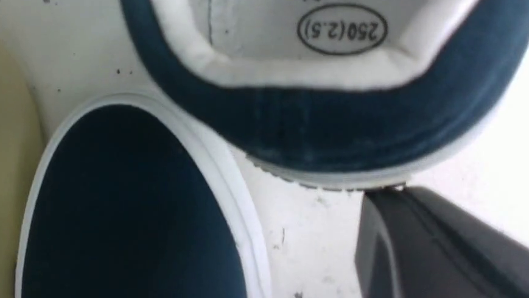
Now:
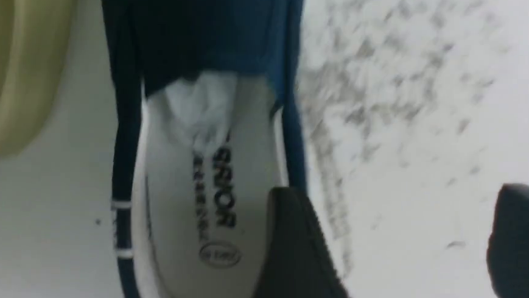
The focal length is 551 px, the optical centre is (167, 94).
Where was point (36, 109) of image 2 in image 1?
out of view
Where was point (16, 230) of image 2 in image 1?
out of view
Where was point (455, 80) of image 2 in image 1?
out of view
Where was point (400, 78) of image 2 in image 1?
out of view
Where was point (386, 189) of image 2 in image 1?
out of view
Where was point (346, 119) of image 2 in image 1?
out of view
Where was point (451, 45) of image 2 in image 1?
out of view
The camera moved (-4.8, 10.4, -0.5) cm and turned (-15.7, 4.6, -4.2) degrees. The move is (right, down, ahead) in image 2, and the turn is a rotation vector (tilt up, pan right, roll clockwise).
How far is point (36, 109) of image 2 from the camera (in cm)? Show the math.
In image 1: out of view, so can't triangulate
Depth ≈ 26.5 cm
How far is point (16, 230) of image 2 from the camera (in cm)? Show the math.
In image 1: out of view, so can't triangulate
Depth ≈ 29.0 cm
